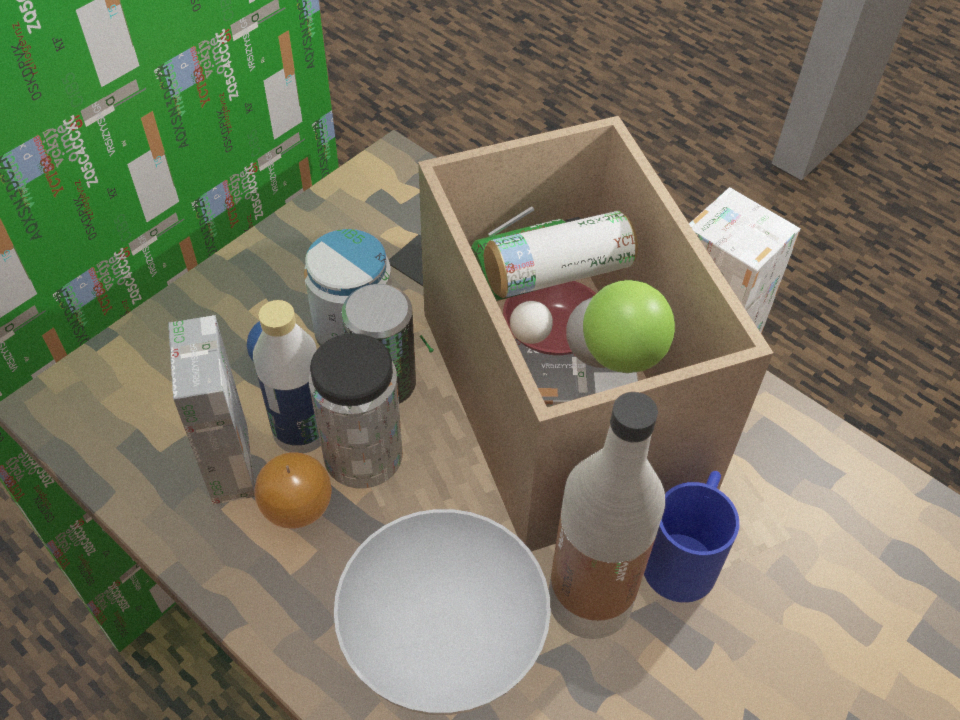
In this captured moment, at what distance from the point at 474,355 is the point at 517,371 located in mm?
134

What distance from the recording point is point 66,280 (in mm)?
1223

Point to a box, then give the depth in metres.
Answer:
(211, 408), 0.879 metres

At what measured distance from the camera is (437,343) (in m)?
1.112

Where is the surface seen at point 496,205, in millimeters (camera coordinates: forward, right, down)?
(1031, 16, -151)

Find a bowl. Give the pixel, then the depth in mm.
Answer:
(442, 611), 934 mm

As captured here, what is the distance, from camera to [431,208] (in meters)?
0.963

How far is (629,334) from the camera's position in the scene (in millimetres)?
854

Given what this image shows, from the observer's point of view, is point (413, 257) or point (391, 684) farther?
point (413, 257)

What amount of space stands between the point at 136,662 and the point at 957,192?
80.98 inches

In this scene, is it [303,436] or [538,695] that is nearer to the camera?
[538,695]

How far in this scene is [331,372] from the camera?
90.4cm

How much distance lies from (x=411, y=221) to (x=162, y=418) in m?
0.364

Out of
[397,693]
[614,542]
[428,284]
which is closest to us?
[614,542]

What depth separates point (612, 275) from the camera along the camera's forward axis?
1107 millimetres

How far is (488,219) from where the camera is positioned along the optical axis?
104.3cm

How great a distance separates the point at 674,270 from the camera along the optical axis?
95.4cm

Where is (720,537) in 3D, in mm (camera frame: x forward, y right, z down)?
(939, 214, 158)

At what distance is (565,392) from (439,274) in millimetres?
164
